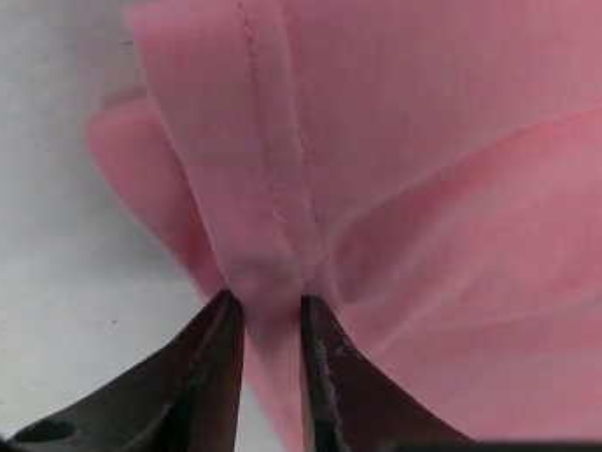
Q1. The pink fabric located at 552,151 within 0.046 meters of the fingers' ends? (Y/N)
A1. N

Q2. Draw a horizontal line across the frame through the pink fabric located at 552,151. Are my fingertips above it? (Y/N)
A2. N

